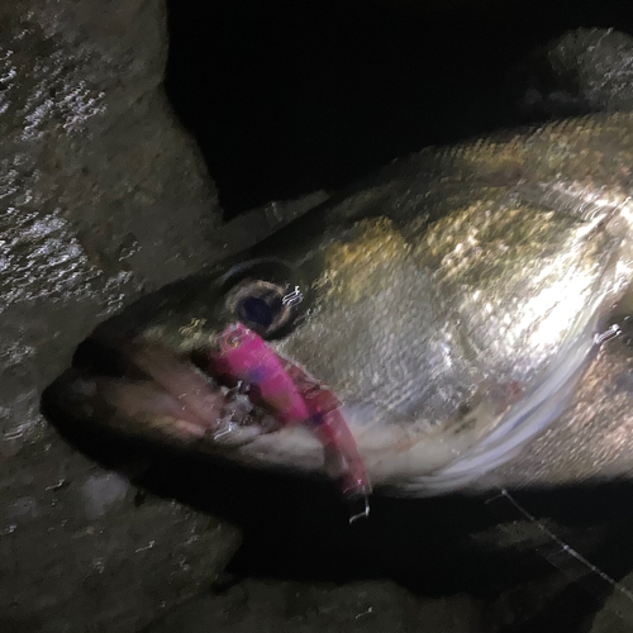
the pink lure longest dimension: 7.0 cm
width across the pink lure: 1.8 cm
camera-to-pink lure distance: 27.1 cm
